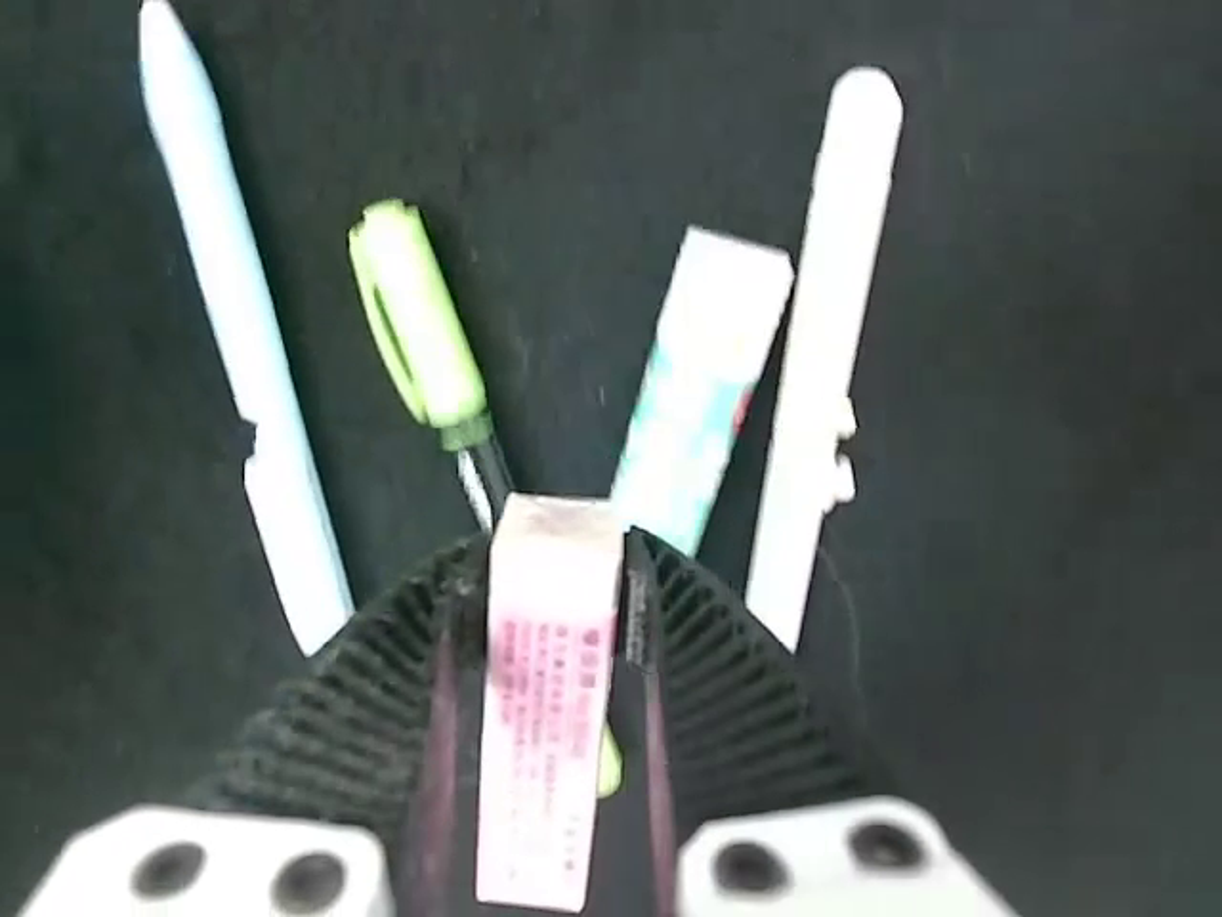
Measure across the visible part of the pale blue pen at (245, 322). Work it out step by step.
Real size ~ 1.3 cm
Opposite edges: (212, 331), (276, 314)
Size in the image = sqrt((276 - 212)**2 + (331 - 314)**2) = 66 px
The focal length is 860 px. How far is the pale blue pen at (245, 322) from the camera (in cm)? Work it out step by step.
Depth = focal length * real size / size in the image = 860 * 1.3 / 66 = 16.9 cm
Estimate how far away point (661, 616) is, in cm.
11.3
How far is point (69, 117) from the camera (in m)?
0.16
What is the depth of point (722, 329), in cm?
16.7
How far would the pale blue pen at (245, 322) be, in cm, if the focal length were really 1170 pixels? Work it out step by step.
Depth = focal length * real size / size in the image = 1170 * 1.3 / 66 = 23.0 cm
